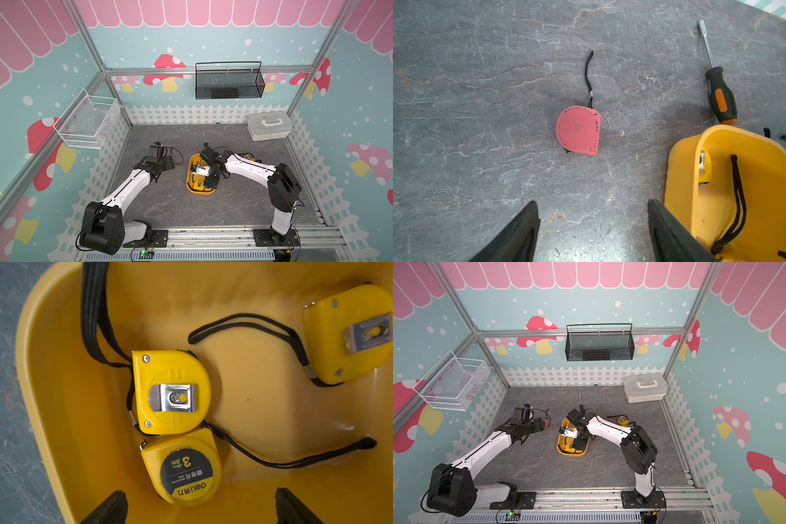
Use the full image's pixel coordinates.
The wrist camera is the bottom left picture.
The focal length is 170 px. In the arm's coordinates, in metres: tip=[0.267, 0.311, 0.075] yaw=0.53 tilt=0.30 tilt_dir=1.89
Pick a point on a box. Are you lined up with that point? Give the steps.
Box: pixel (26, 381)
Where the gripper would land: (197, 470)
Error right in the picture ≈ -0.081 m
Error up in the picture ≈ 0.061 m
Picture right, in the arm's axes = (cos(yaw), sin(yaw)) = (cos(0.53), sin(0.53)) = (0.863, 0.506)
Picture up, in the arm's axes = (-sin(yaw), cos(yaw)) = (-0.506, 0.863)
Move = error right · picture right + error up · picture up = -0.081 · (0.863, 0.506) + 0.061 · (-0.506, 0.863) = (-0.101, 0.012) m
Goal = tip + move = (0.267, 0.311) + (-0.101, 0.012) = (0.166, 0.323) m
Length of the move = √((-0.101)² + 0.012²) = 0.102 m
Lined up (within 0.02 m)? 0.102 ≥ 0.02, so no
